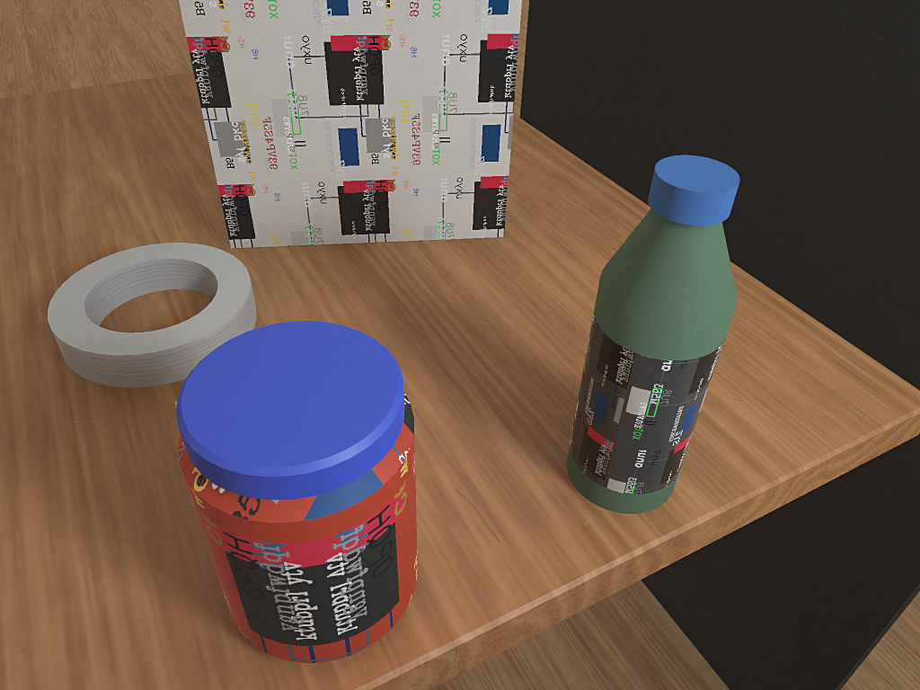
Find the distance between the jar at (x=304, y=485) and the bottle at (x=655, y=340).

143 mm

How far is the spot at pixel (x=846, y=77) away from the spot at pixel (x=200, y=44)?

503 mm

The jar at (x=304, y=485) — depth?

214 mm

